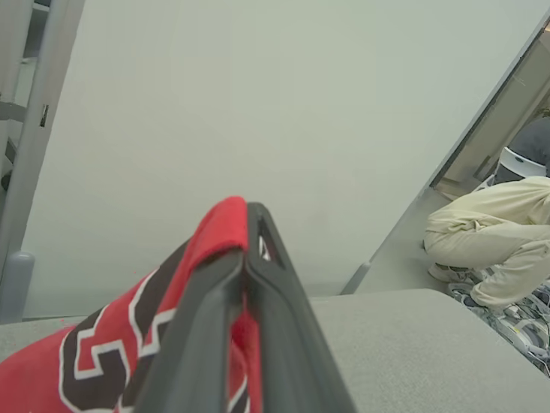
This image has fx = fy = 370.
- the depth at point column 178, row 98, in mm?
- Point column 178, row 98 sits about 539 mm away.
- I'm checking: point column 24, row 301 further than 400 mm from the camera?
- yes
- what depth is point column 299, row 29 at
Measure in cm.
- Roughly 57.9 cm.
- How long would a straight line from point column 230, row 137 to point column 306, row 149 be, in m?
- approx 0.179 m
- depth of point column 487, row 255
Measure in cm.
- Roughly 168.6 cm.
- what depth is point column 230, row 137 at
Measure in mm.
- Depth: 633 mm.
